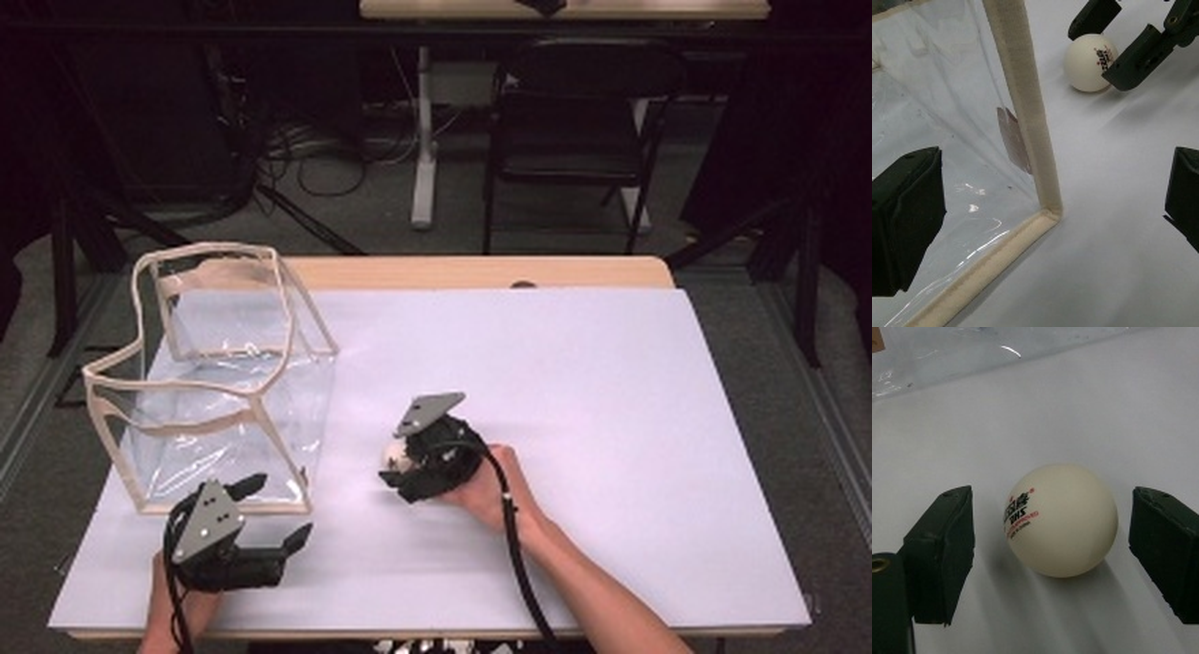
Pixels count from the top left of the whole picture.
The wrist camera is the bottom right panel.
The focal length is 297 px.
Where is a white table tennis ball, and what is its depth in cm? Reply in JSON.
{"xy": [1062, 519], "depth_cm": 8.8}
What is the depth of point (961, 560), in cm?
7.9
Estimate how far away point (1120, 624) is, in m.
0.11
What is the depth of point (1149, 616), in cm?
11.0
